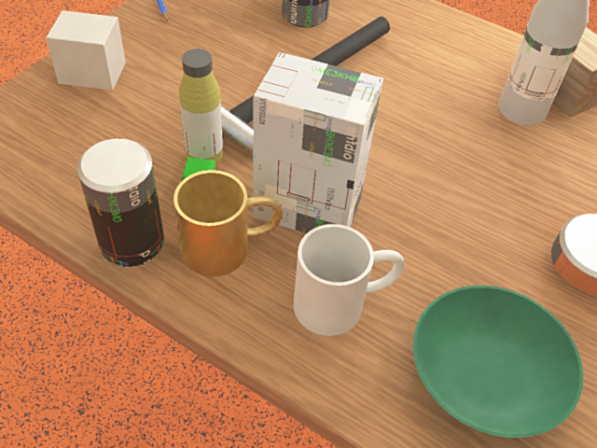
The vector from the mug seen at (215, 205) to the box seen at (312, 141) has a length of 5.5 inches.
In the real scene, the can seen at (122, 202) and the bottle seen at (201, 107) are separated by 6.0 inches, point to point.
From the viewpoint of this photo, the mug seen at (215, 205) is 28.0 inches away.
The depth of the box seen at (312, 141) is 24.8 inches.
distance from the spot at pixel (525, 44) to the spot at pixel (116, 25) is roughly 19.0 inches
